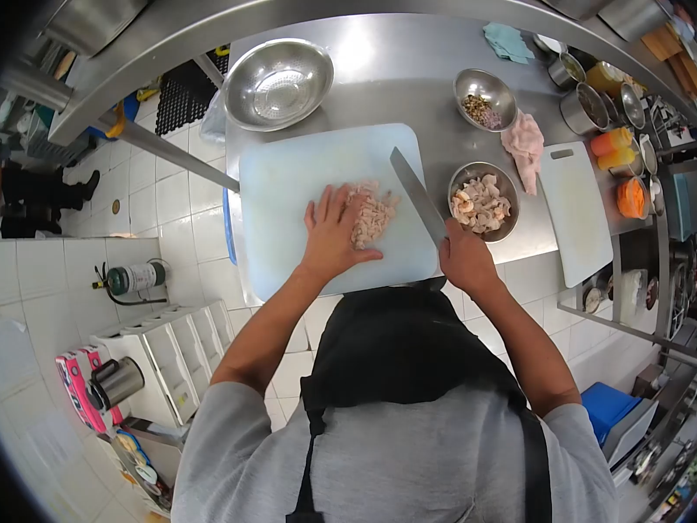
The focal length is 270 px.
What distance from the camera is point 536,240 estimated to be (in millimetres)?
551

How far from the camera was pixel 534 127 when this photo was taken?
50.4cm

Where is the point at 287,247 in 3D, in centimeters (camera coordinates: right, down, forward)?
(-12.3, -2.7, 52.8)

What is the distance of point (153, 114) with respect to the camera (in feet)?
4.269

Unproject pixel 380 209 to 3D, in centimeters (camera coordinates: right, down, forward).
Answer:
(6.2, -10.3, 52.0)

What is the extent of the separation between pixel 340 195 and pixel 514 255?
17.07 inches

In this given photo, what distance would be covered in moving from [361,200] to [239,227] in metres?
0.266

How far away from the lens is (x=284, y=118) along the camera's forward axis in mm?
512

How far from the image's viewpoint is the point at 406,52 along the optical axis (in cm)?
133.5

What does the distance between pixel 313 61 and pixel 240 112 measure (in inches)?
7.66

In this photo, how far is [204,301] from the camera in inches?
54.99

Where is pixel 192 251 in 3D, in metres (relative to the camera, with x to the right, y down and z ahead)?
(-0.914, -0.053, 1.379)

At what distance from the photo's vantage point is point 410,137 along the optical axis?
1.698 feet

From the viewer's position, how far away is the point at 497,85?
18.22 inches

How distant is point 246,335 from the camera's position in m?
0.386
